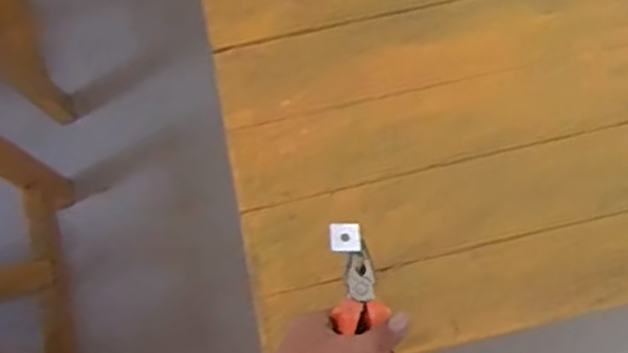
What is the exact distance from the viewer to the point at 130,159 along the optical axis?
1.578m

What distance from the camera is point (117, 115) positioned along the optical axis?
67.91 inches

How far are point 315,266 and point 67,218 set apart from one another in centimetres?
88.2

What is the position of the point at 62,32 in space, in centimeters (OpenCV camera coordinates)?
(-48.3, -28.1, 154.9)

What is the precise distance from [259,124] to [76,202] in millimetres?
828

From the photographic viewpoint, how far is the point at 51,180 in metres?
1.472

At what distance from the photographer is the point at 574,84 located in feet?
2.471

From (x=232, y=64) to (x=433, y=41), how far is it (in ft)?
0.736

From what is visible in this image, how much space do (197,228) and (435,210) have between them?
940mm

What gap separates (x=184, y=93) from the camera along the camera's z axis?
176.9 cm

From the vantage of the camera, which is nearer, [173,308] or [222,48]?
[222,48]

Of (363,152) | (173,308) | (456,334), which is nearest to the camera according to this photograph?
(456,334)

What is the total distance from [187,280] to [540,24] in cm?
102.2

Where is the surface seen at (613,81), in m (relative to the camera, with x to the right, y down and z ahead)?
(0.328, -0.105, 0.746)

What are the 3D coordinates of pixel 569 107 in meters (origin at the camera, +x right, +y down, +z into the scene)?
(0.278, -0.076, 0.747)

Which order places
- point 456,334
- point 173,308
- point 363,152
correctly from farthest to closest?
point 173,308 > point 363,152 > point 456,334

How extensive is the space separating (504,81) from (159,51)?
1.087 m

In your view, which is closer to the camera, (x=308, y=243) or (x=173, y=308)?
(x=308, y=243)

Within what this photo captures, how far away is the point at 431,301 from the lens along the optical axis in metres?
0.708

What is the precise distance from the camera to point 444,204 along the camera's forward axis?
744mm

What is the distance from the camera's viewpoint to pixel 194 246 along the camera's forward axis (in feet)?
5.198

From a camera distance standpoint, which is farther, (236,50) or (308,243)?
(236,50)

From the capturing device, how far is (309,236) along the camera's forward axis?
75.2 cm
